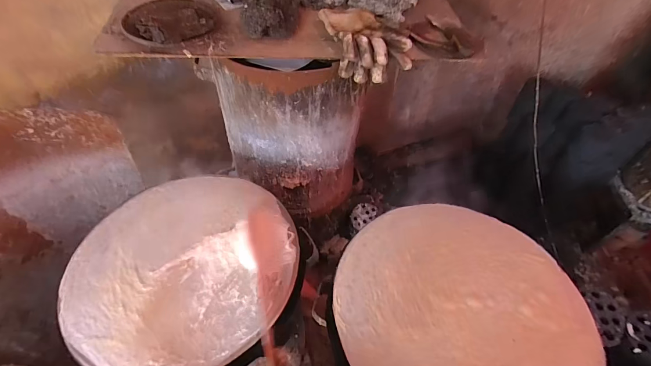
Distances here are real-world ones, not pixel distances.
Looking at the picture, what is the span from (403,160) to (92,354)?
162.6 centimetres

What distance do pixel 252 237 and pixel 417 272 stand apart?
0.28 meters

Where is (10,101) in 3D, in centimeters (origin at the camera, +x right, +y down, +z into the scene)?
(-93.5, -24.1, 95.2)

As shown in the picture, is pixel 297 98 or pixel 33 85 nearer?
pixel 297 98

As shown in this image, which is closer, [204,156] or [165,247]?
[165,247]

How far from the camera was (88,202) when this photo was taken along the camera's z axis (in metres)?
0.82

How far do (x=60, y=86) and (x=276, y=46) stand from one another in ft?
2.60

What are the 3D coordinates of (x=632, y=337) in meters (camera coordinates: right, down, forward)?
(0.535, 0.270, 0.580)

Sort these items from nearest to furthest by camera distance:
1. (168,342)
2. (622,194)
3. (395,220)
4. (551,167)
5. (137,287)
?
(168,342) → (137,287) → (395,220) → (551,167) → (622,194)

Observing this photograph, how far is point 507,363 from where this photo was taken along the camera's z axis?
459 millimetres

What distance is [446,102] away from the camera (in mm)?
1772

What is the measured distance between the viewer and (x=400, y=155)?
182.2 centimetres

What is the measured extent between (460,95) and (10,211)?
186.8 cm

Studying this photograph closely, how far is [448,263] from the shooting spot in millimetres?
556

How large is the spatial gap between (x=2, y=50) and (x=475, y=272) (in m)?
1.24

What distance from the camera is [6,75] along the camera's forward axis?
895 millimetres

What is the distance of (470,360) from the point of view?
455mm

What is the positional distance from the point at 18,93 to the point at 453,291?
1263mm

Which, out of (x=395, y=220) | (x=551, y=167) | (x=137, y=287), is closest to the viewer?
(x=137, y=287)

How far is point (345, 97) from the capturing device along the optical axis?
69.8 cm

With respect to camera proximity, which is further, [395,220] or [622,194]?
[622,194]

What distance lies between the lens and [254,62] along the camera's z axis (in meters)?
0.62

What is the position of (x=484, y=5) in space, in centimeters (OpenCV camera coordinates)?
(66.1, -74.0, 139.1)
